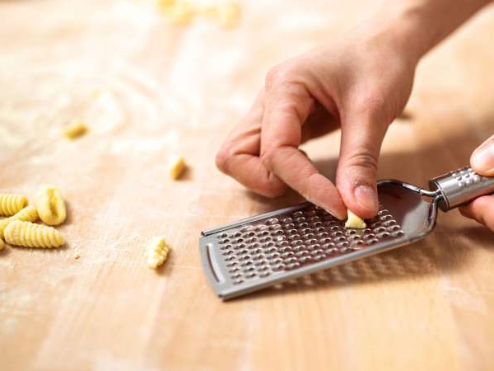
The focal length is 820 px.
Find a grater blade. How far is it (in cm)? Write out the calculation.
Pixel: (308, 241)
Endpoints: (202, 265), (436, 209)
Size in pixels = sqrt((436 - 202)^2 + (265 - 209)^2) = 241 px
Real size ≈ 10.9 cm
Depth = focal length * real size / size in pixels = 820 * 10.9 / 241 = 37.1 cm
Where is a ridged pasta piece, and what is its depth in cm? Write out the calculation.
Pixel: (33, 235)
Endpoints: (4, 231), (65, 240)
Size in pixels = sqrt((65 - 4)^2 + (240 - 231)^2) = 62 px
Real size ≈ 2.9 cm
Depth = focal length * real size / size in pixels = 820 * 2.9 / 62 = 38.4 cm
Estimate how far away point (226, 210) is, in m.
0.420
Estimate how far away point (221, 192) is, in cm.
43.3
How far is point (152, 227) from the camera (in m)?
0.408
